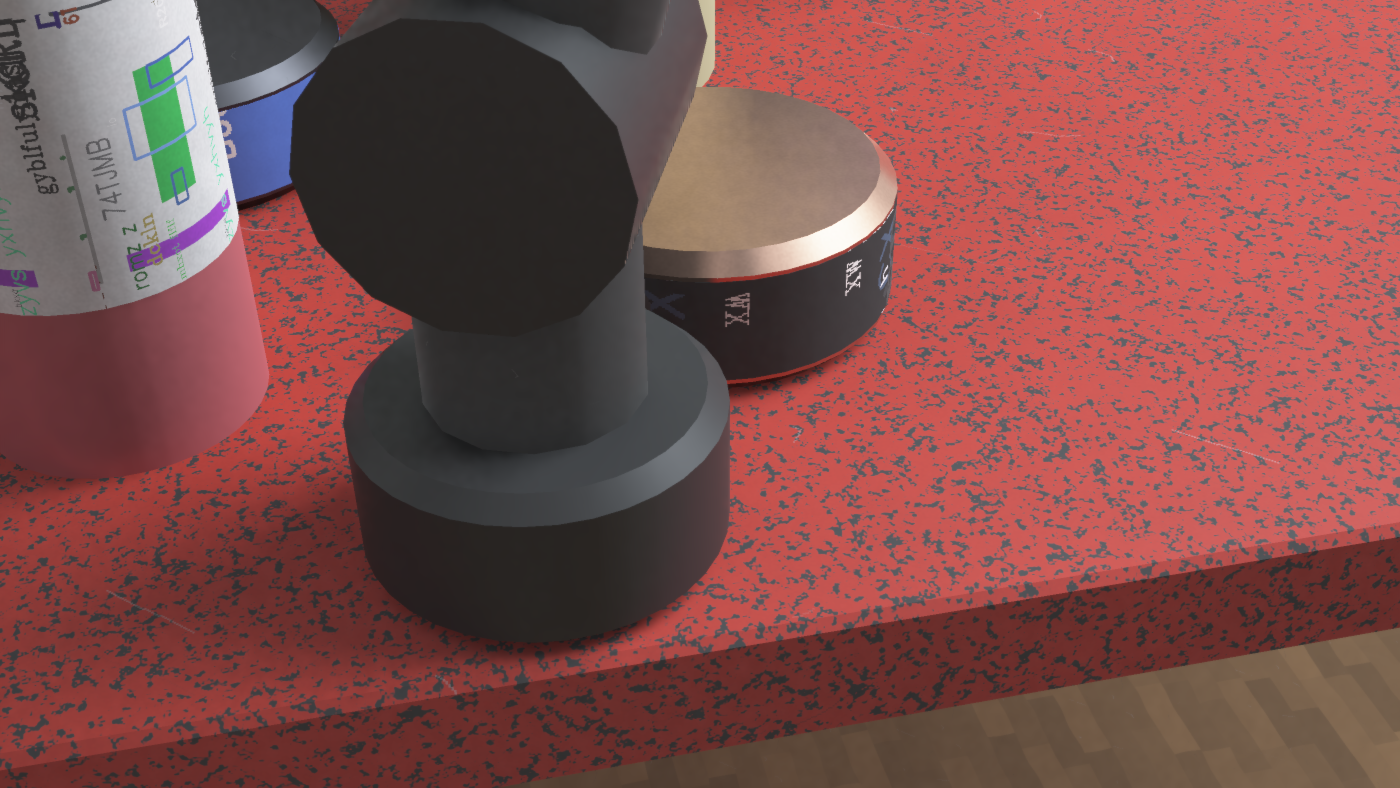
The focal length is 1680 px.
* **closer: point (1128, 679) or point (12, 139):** point (12, 139)
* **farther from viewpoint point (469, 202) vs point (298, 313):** point (298, 313)
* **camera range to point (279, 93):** 41.8 centimeters
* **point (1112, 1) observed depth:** 53.4 centimeters
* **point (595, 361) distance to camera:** 28.5 centimeters
